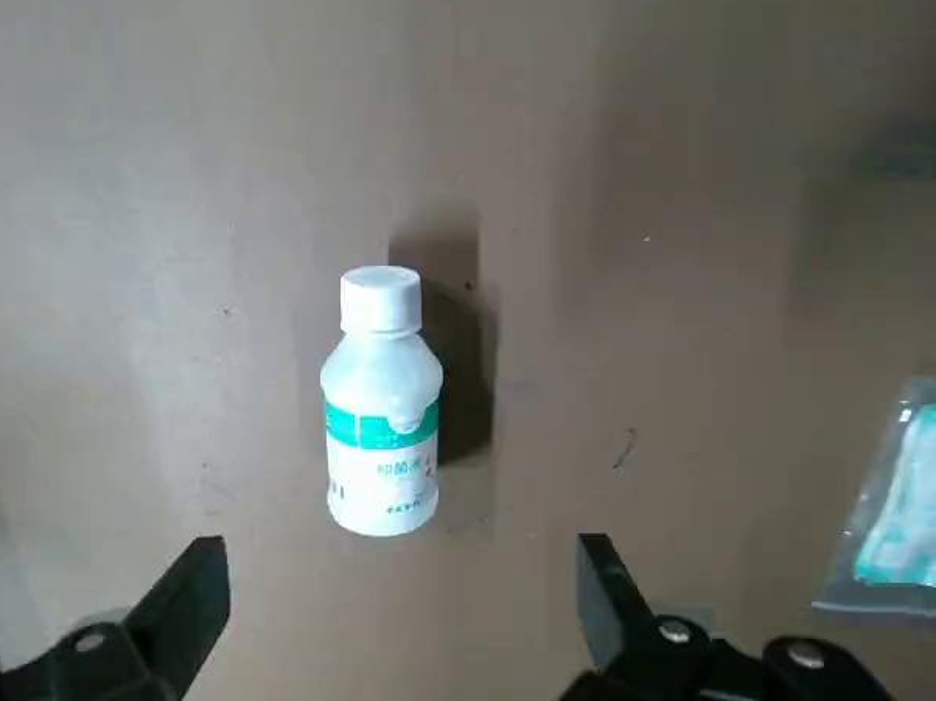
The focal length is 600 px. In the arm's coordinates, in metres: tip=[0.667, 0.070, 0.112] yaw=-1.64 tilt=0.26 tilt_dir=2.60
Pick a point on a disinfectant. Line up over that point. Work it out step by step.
Disinfectant: at (380, 412)
Spot straight below the gripper: (444, 401)
Error right in the picture ≈ -0.021 m
Error up in the picture ≈ 0.003 m
Picture right, in the arm's axes = (cos(yaw), sin(yaw)) = (cos(-1.64), sin(-1.64)) = (-0.069, -0.998)
Picture up, in the arm's axes = (-sin(yaw), cos(yaw)) = (0.998, -0.069)
Move = error right * picture right + error up * picture up = -0.021 * (-0.069, -0.998) + 0.003 * (0.998, -0.069) = (0.004, 0.021) m
Target = tip + move = (0.667, 0.070) + (0.004, 0.021) = (0.671, 0.091) m
Distance to move = sqrt(0.004^2 + 0.021^2) = 0.021 m
Lined up before moving (within 0.02 m)? 0.021 >= 0.02, so no
